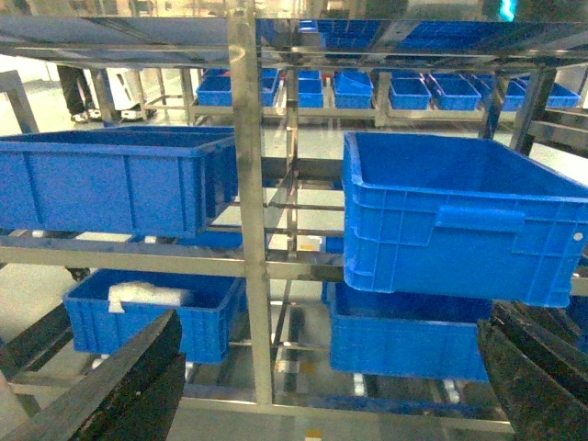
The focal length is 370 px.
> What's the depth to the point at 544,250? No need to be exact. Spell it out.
four hundred eighty-three millimetres
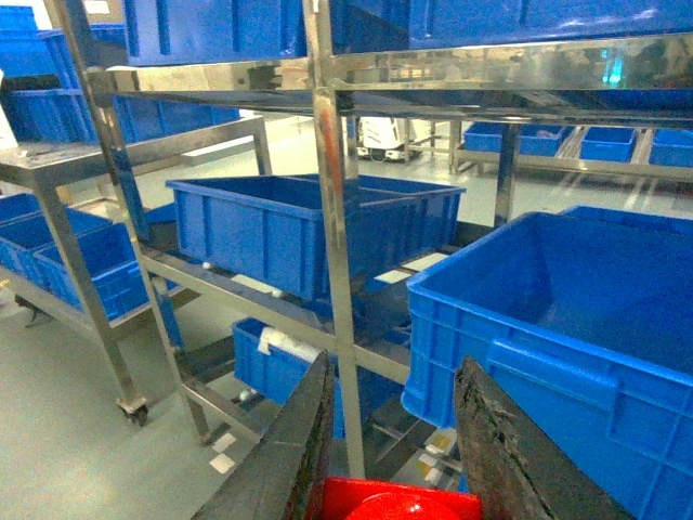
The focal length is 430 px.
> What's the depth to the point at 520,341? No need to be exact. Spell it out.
three hundred ninety millimetres
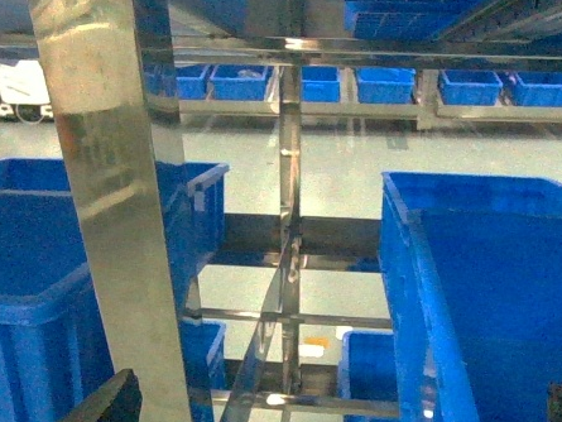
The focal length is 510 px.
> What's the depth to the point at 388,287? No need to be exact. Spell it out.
six hundred forty-eight millimetres
